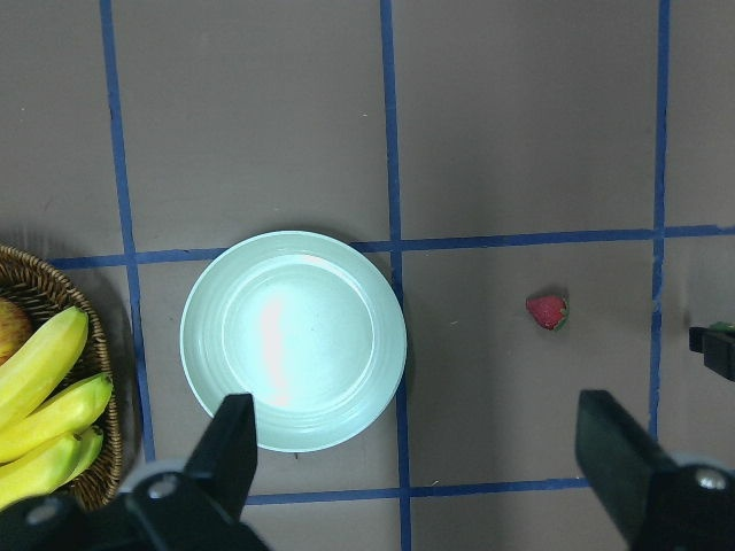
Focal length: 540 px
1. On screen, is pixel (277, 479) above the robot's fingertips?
No.
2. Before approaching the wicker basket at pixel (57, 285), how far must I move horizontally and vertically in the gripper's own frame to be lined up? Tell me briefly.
Shift 289mm to the left and 32mm down.
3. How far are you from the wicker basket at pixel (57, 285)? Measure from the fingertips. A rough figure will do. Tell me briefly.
My estimate: 410mm.
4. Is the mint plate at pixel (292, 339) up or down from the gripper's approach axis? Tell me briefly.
It's down in the gripper's frame.
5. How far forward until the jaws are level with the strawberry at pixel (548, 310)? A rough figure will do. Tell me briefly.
Estimated 308mm.
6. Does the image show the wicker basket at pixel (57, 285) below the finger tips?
No.
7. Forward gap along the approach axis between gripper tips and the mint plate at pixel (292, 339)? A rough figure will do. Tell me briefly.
About 314mm along the axis.
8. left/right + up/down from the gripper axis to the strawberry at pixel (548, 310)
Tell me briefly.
Shift 131mm to the right and 57mm down.
